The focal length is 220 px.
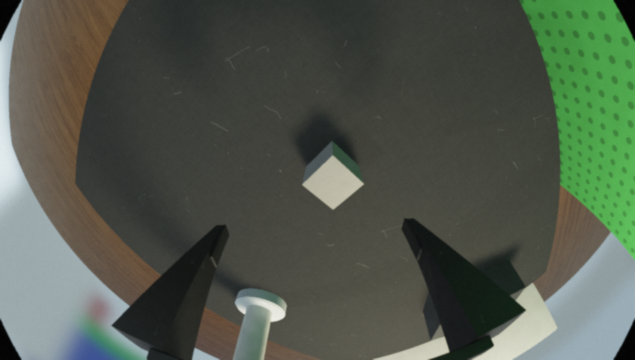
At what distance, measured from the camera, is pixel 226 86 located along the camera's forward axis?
0.171 m

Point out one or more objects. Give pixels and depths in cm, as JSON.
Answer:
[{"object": "cube", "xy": [332, 175], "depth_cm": 16.9}]

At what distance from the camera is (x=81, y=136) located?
0.195 meters

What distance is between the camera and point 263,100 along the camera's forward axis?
177 mm

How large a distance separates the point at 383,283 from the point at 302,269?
12.7 cm

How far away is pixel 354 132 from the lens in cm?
18.7

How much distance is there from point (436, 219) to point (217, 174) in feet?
0.840

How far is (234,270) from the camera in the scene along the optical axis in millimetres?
293

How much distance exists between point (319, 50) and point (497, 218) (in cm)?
30.9

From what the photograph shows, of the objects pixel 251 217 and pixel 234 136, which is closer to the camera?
pixel 234 136

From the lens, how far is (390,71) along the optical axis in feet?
0.521

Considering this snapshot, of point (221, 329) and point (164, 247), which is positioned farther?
point (221, 329)

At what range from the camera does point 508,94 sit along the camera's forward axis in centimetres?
15.1

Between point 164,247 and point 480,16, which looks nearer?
point 480,16

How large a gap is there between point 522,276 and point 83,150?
3.062 ft

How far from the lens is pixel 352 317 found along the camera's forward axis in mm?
349

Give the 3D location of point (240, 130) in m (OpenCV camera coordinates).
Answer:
(-0.072, -0.046, 0.191)

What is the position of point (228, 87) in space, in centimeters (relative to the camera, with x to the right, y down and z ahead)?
(-8.1, -8.4, 17.1)
